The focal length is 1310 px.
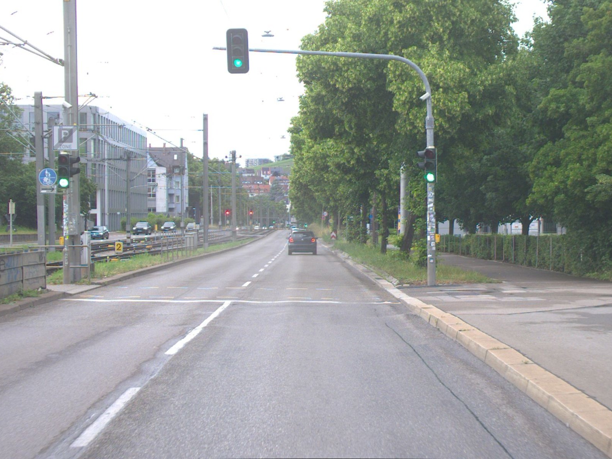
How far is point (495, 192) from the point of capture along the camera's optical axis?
5981 centimetres

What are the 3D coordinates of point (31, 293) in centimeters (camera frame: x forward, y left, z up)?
(2387, 498, -116)

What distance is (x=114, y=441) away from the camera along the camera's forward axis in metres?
8.72

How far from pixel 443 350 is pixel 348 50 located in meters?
22.4

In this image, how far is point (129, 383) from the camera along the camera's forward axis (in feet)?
39.0

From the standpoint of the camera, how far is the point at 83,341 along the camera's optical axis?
16679 millimetres

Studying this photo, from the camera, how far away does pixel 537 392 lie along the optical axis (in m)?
11.0

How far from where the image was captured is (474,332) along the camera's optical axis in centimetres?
1620

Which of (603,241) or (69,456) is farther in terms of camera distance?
(603,241)

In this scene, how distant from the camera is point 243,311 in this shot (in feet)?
74.0

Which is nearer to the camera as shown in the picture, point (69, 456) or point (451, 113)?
point (69, 456)

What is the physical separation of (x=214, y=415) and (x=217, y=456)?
1854 millimetres

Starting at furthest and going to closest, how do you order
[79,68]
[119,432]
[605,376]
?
[79,68]
[605,376]
[119,432]

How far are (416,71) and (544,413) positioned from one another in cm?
2575

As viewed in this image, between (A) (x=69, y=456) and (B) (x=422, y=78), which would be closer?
(A) (x=69, y=456)

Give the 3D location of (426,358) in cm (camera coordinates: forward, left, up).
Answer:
(1448, -133, -141)

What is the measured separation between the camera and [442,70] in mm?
34306

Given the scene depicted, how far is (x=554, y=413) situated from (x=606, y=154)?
74.6 feet

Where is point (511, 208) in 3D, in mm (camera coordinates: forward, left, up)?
(56837, -8941, 897)

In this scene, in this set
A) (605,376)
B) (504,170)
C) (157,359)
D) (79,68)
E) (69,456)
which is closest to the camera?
(69,456)

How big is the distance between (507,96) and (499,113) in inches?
39.3

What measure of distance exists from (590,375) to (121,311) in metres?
12.0

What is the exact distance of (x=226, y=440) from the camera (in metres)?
9.04
